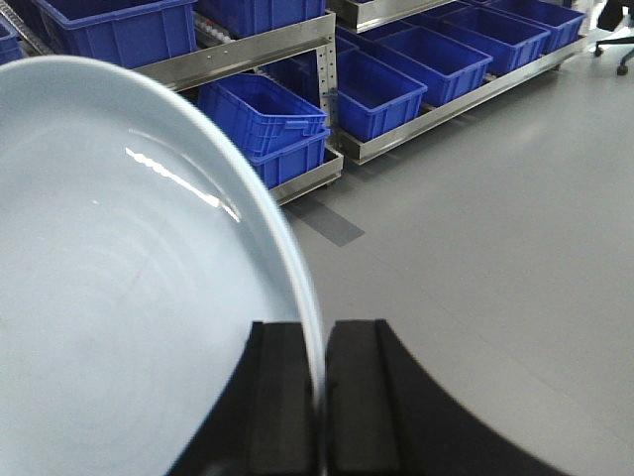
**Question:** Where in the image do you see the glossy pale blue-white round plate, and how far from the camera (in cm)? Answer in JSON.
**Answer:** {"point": [120, 298], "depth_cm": 16}

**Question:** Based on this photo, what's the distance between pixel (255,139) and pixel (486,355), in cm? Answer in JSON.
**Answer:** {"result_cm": 94}

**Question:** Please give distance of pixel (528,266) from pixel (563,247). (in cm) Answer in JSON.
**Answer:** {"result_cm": 18}

